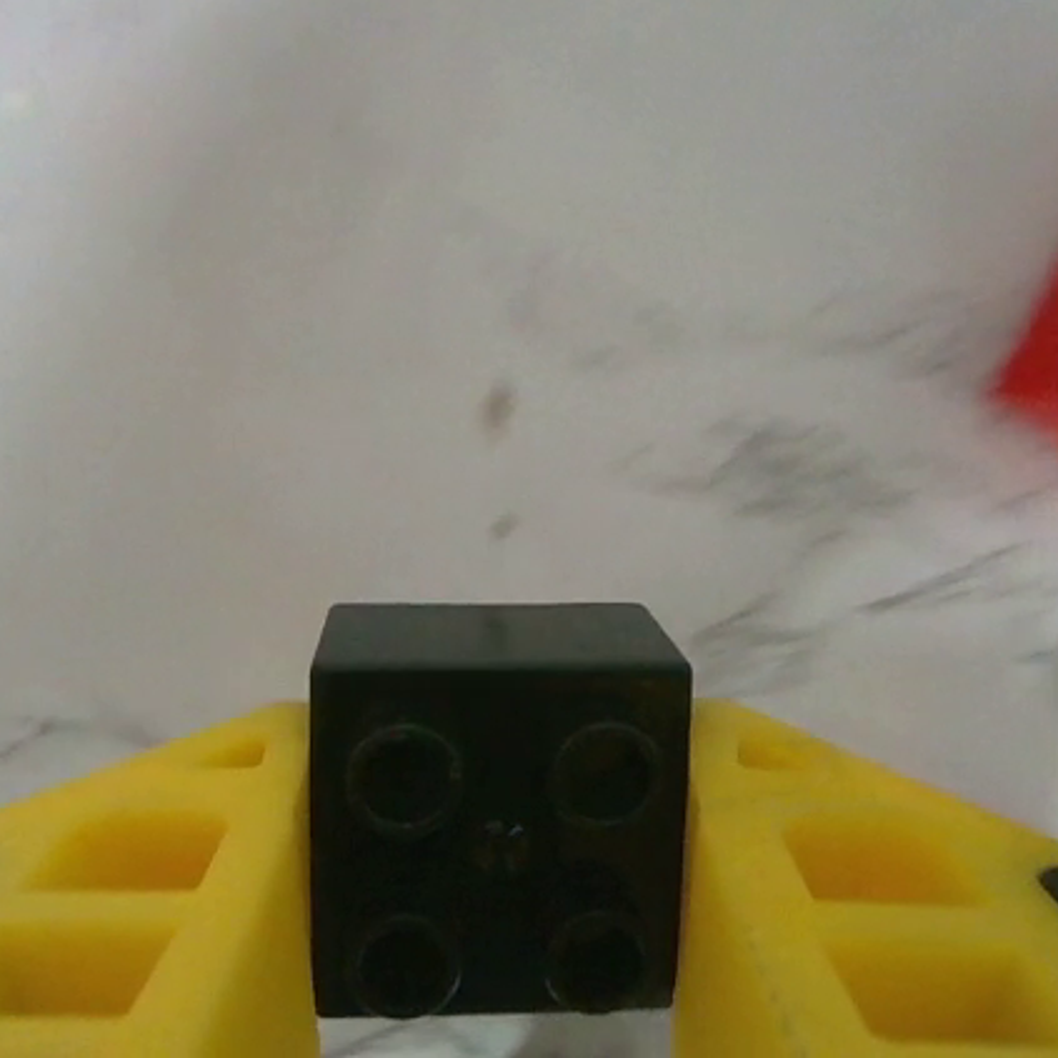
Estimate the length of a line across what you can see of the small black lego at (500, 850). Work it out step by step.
Real span: about 3.5 cm
Opposite edges: (500, 606), (500, 1011)
Apparent span = 1011 - 606 = 405 px
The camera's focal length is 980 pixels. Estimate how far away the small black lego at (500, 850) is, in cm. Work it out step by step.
Distance = focal length * real span / apparent span = 980 * 3.5 / 405 = 8.5 cm
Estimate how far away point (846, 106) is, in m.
0.14
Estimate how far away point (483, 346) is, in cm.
13.8
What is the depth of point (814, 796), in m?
0.07
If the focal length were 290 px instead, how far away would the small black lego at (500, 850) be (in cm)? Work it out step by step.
Distance = focal length * real span / apparent span = 290 * 3.5 / 405 = 2.5 cm
